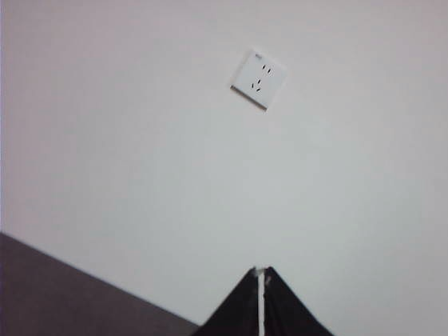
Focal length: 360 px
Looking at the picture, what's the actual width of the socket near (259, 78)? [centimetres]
about 9.0 centimetres

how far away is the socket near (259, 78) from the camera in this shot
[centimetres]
about 72.6 centimetres

